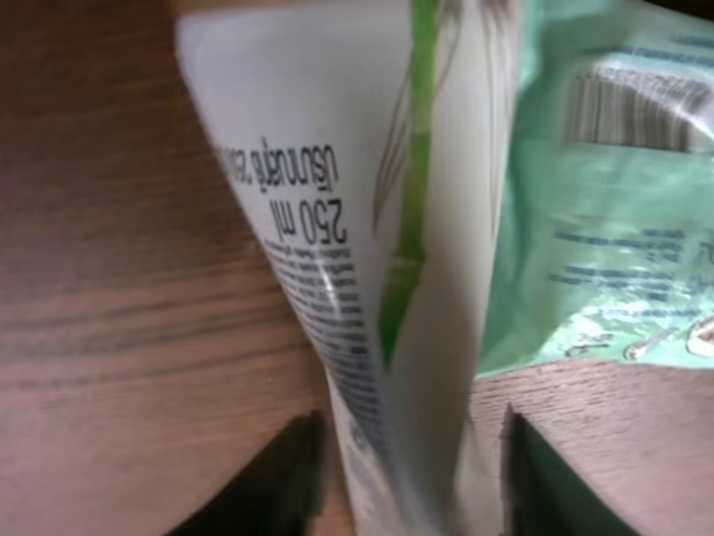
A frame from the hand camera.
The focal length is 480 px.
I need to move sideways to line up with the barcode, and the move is 3.9 cm to the right.
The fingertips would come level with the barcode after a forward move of 1.3 cm.
